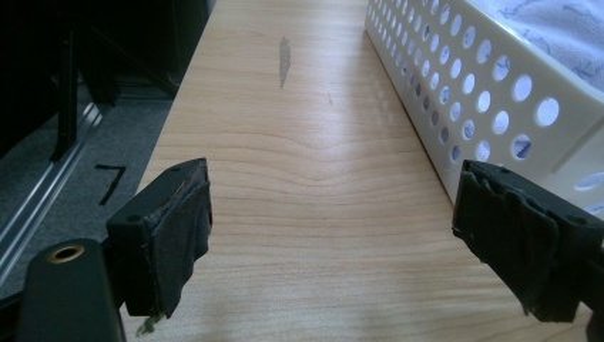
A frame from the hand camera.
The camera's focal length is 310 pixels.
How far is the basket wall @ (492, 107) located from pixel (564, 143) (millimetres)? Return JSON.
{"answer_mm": 38}

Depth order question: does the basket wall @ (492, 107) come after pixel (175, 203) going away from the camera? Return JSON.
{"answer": true}

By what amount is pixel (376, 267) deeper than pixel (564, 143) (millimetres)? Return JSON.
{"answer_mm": 39}

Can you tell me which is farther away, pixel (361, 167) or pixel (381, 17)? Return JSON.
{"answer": "pixel (381, 17)"}

